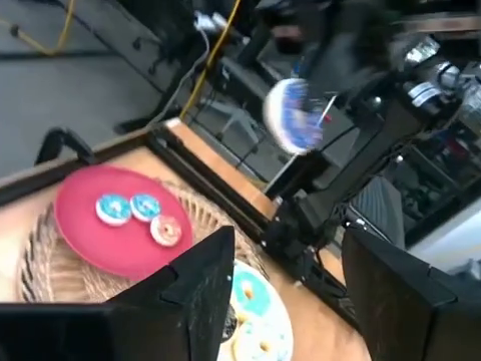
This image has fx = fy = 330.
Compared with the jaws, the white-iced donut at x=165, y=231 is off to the left.
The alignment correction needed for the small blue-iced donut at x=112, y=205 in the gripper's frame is 22.4 cm to the left and 13.1 cm down.
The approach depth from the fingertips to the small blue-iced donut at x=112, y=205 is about 32.7 cm.
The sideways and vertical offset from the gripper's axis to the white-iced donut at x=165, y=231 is 15.8 cm to the left and 18.2 cm down.
